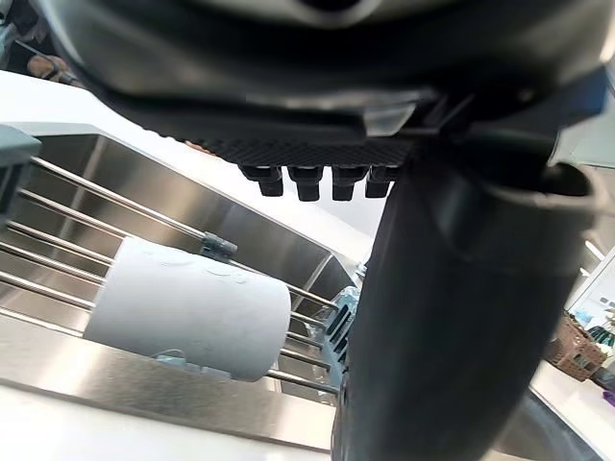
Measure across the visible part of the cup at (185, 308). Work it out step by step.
Real size: about 10.1 cm
Edges: (103, 286), (284, 336)
Size in pixels = sqrt((284 - 103)^2 + (336 - 286)^2) = 188 px
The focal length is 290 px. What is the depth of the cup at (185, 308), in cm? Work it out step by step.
Depth = focal length * real size / size in pixels = 290 * 10.1 / 188 = 15.6 cm
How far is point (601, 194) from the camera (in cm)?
4.2
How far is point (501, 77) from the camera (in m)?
0.042
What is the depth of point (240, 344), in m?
0.168
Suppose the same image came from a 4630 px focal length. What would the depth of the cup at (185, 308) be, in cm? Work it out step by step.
Depth = focal length * real size / size in pixels = 4630 * 10.1 / 188 = 248.7 cm
